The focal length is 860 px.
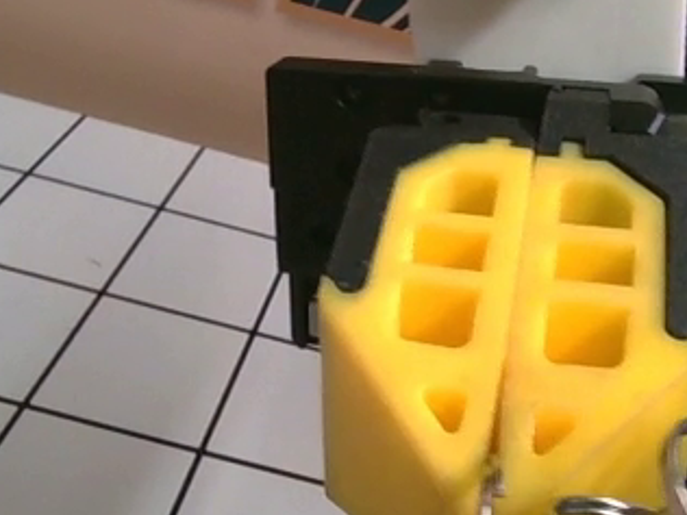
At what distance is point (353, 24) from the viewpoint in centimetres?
69.9

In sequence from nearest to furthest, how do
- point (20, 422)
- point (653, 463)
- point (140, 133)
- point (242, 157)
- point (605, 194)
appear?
point (653, 463) → point (605, 194) → point (20, 422) → point (140, 133) → point (242, 157)

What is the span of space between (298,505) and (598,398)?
382mm

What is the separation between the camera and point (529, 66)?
0.522ft

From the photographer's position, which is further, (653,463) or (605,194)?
(605,194)

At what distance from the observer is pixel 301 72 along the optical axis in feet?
0.508

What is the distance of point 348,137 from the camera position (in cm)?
15.9

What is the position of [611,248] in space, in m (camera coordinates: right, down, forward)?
(0.036, -0.001, 0.114)

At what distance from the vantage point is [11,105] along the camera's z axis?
71.4cm

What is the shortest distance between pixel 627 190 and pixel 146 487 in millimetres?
381

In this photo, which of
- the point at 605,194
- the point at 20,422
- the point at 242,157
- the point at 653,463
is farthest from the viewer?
the point at 242,157

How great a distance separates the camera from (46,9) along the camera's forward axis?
0.748 m

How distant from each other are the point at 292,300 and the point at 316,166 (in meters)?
0.036

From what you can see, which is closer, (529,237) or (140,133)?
(529,237)

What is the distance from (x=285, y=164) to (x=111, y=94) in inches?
25.65

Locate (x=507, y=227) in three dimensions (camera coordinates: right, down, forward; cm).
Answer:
(2.3, -0.4, 11.7)

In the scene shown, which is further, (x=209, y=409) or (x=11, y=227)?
(x=11, y=227)

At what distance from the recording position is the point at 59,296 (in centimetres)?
55.1

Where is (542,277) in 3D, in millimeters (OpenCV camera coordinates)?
(26, 3, 111)

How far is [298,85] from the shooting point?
0.512 ft

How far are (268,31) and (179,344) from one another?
11.87 inches

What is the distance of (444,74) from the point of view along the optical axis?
151 millimetres
